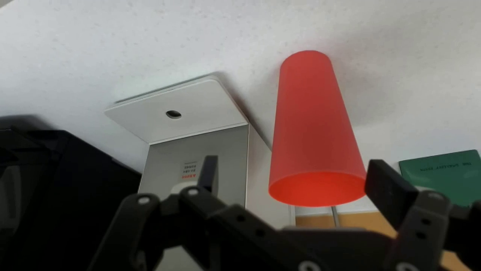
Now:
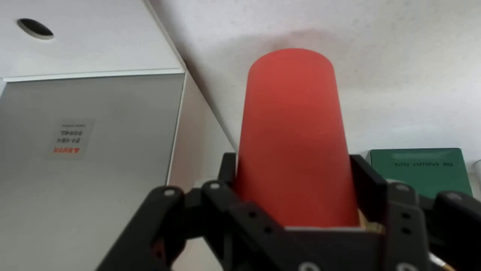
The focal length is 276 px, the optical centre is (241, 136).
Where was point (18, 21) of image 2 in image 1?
[166, 112]
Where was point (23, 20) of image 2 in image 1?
[168, 111]
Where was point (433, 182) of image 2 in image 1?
[457, 180]
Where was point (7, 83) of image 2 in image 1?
[150, 145]
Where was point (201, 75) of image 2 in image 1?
[257, 124]
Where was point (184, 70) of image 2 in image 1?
[247, 122]
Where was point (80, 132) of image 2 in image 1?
[195, 165]
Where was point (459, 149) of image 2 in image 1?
[475, 151]
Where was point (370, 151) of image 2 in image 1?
[399, 162]
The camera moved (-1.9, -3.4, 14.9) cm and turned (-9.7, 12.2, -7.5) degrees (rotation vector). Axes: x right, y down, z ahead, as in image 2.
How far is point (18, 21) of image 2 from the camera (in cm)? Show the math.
Match in image 1: (166, 112)
Lens distortion: small
With the camera's turn undone = (166, 112) rotated by (9.7, -12.2, 7.5) degrees = (102, 44)
Disparity in x = 102 - 18 = 84 px
Pixels from centre = 102 - 241 = -139 px
Depth = (focal length * move right - pixels from centre * move ahead) / disparity = (276 * (-1.9) - (-139) * 14.9) / 84 = (-524.4 - (-2071.1)) / 84 = 1546.7 / 84 = 18.4 cm
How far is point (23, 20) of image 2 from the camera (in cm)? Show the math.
Match in image 1: (168, 111)
Lens distortion: small
With the camera's turn undone = (168, 111) rotated by (9.7, -12.2, 7.5) degrees = (104, 44)
Disparity in x = 104 - 23 = 81 px
Pixels from centre = 104 - 241 = -137 px
Depth = (focal length * move right - pixels from centre * move ahead) / disparity = (276 * (-1.9) - (-137) * 14.9) / 81 = (-524.4 - (-2041.3)) / 81 = 1516.9 / 81 = 18.7 cm
